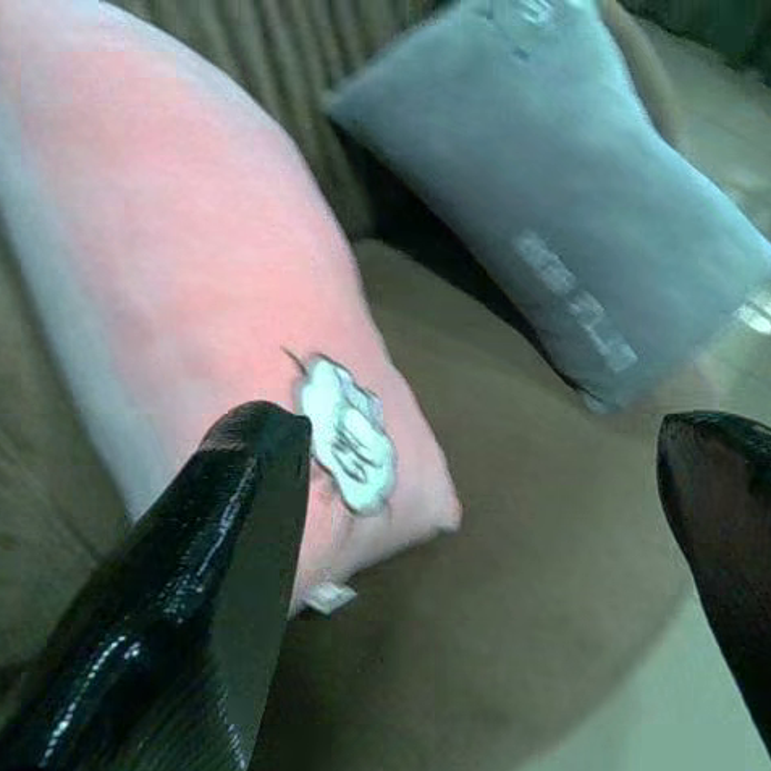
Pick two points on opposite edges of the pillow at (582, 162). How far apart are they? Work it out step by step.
Actual span ≈ 19.9 cm
Opposite edges: (477, 257), (642, 108)
Span in the image = √((642 - 477)² + (257 - 108)²) = 222 px
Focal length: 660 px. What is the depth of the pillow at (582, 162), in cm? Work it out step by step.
Depth = focal length · actual span / span in the image = 660 · 19.9 / 222 = 59.2 cm
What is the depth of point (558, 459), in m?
0.541
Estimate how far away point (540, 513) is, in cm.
50.5
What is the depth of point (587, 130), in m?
0.568
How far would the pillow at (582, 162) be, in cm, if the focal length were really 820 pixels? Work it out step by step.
Depth = focal length · actual span / span in the image = 820 · 19.9 / 222 = 73.5 cm
